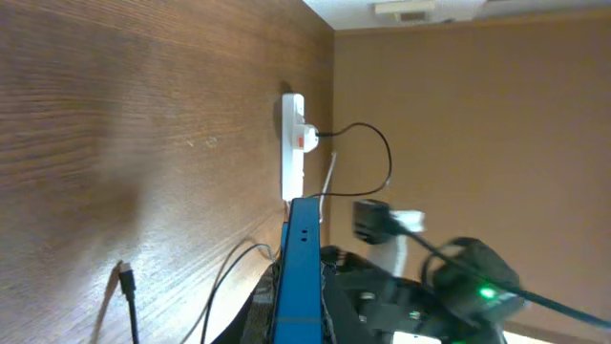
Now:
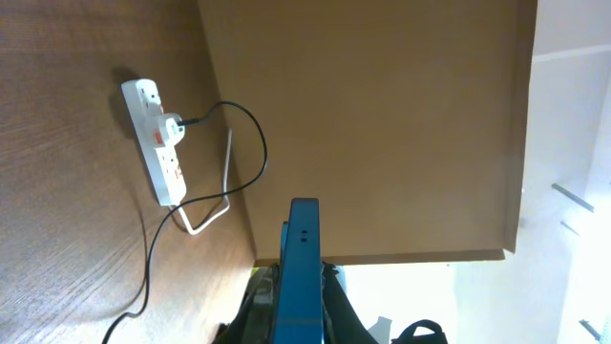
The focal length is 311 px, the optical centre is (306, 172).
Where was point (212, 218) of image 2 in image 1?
hidden
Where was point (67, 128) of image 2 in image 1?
[250, 120]
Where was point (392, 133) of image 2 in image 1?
[493, 185]
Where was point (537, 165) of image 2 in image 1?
out of view
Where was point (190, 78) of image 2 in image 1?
[319, 100]
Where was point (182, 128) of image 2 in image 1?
[317, 139]
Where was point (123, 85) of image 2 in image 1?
[283, 95]
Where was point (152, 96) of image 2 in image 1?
[300, 108]
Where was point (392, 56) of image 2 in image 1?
[508, 112]
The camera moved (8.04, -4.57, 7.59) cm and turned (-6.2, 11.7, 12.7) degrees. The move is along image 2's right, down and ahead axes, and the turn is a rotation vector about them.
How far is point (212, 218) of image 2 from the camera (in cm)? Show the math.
Same point in image 1: hidden, so can't triangulate
Depth by eye ≈ 71.2 cm
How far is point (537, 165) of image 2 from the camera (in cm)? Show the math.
Same point in image 1: out of view, so can't triangulate
Depth by eye ≈ 218.5 cm
